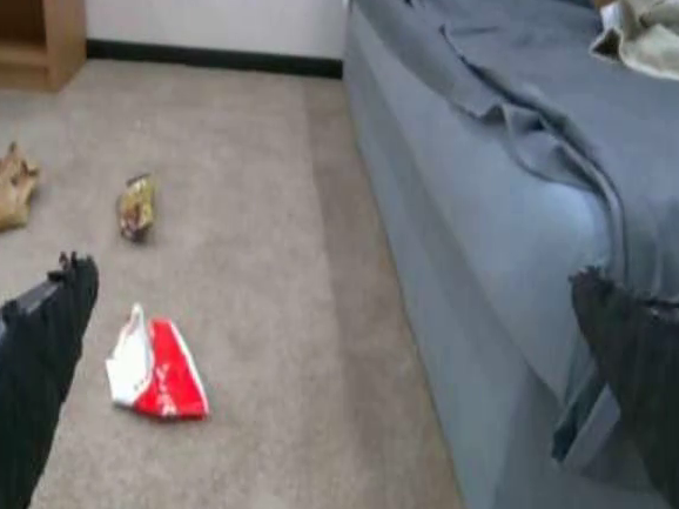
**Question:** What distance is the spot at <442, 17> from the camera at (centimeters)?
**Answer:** Roughly 87.0 centimeters

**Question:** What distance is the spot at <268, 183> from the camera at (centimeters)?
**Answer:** Roughly 121.2 centimeters

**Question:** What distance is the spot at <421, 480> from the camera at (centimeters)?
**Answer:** Roughly 65.1 centimeters

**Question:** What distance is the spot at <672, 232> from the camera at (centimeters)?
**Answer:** Roughly 42.0 centimeters

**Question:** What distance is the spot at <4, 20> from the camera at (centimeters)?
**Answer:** Roughly 165.2 centimeters

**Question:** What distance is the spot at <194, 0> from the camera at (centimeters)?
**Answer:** Roughly 177.8 centimeters

